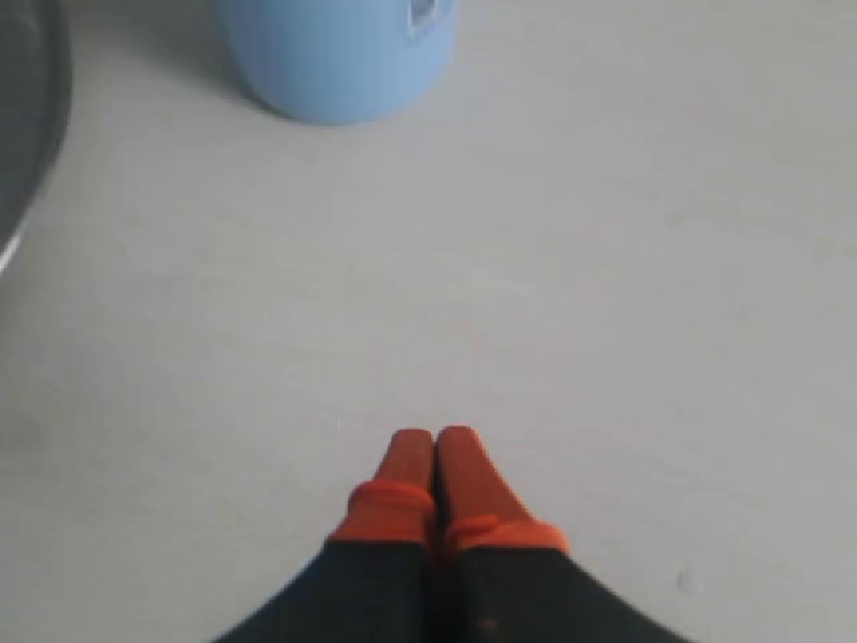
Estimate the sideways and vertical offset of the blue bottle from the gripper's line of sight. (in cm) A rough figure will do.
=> 3 cm to the left / 7 cm up
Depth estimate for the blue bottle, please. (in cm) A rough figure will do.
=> 21 cm
